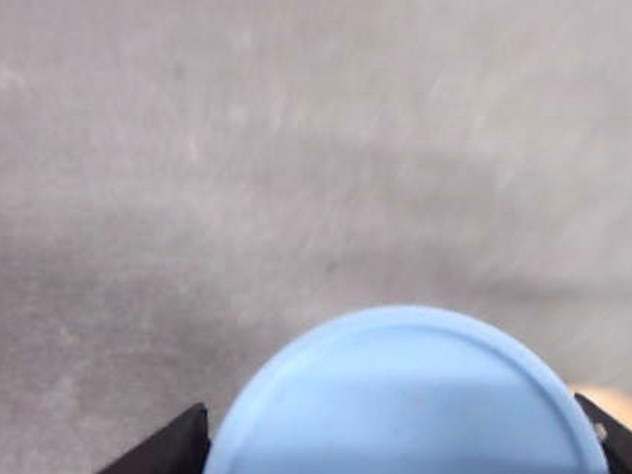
Could you tell me how far apart the surface at (x=26, y=393) and the surface at (x=45, y=233) really are (cm)? -> Somewhere around 6.7 centimetres.
Is the surface at (x=26, y=393) less than 50 centimetres out from the lens? -> Yep
how about the surface at (x=334, y=176), is it farther than 20 centimetres from the camera -> Yep
